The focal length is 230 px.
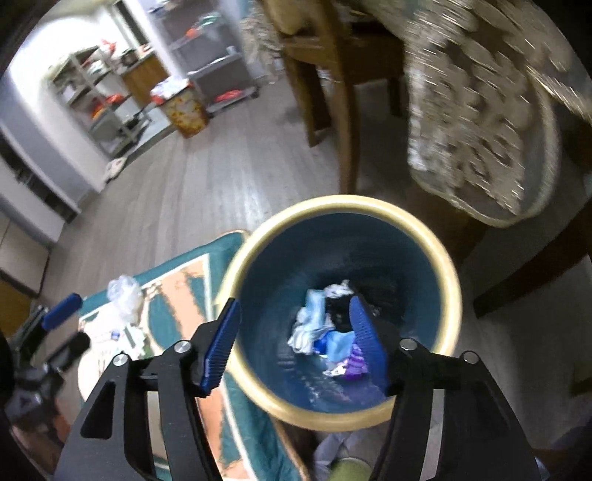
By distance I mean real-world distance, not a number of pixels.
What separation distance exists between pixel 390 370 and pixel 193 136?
4.627ft

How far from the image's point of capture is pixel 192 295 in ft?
0.990

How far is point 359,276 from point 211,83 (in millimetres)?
1414

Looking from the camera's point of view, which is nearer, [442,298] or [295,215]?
[442,298]

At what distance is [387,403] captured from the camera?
0.156m

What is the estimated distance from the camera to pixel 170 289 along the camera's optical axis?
32.2 centimetres

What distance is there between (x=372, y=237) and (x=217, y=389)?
11.01 inches

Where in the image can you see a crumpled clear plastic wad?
(124, 293)

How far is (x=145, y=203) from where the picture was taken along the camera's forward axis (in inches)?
36.75

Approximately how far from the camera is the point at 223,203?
73.6 cm

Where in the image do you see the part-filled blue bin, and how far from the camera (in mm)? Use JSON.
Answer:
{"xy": [450, 281], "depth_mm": 187}

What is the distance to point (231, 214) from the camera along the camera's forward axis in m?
0.699

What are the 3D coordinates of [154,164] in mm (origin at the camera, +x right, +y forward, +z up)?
(-870, 1139, 494)

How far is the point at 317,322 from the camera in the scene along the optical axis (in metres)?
0.385

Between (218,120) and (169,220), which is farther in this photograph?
(218,120)

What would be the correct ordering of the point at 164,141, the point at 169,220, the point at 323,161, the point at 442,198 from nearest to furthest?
the point at 442,198 < the point at 323,161 < the point at 169,220 < the point at 164,141

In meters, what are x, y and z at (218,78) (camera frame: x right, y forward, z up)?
(-0.483, 1.071, 1.027)

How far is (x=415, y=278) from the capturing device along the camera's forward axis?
25.9cm

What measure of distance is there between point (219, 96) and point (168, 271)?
1.281 metres
